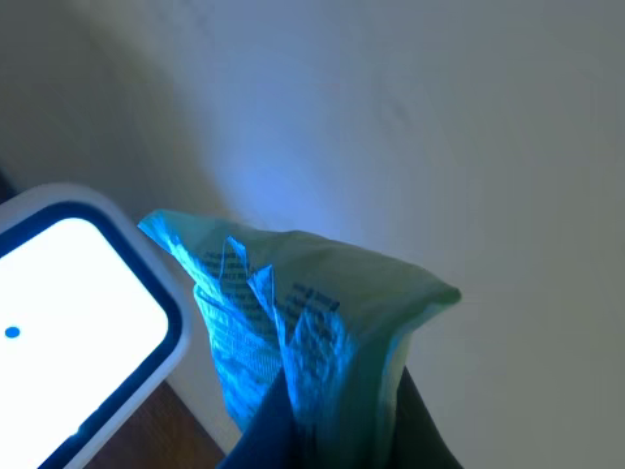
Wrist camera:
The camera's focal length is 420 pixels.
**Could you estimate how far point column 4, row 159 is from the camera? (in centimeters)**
23.4

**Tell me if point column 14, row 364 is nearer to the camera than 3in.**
No.

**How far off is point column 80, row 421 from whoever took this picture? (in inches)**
6.2

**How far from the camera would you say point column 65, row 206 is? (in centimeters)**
16.2

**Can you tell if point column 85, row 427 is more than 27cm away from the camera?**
No.

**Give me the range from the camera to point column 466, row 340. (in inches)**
8.3

